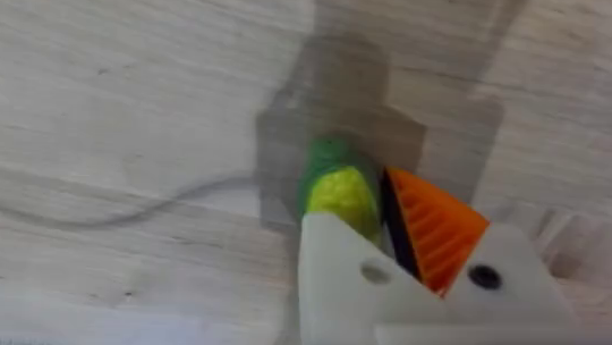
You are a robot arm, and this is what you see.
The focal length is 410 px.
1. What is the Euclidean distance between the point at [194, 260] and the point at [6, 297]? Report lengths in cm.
10.4 cm
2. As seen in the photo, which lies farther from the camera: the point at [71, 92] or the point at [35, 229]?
the point at [35, 229]
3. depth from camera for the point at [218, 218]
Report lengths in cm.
20.1 cm
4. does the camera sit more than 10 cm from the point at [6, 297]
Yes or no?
yes
